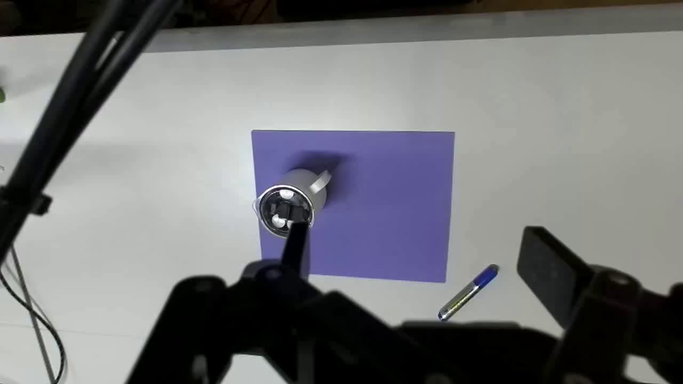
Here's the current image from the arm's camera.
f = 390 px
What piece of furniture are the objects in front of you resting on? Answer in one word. Table
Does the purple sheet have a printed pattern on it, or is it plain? The purple sheet is plain, with no printed pattern.
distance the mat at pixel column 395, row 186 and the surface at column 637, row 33 386 millimetres
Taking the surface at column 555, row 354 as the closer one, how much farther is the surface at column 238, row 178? 599 millimetres
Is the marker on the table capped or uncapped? capped
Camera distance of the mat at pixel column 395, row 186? 639 millimetres
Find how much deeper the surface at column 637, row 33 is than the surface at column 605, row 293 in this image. 417 millimetres
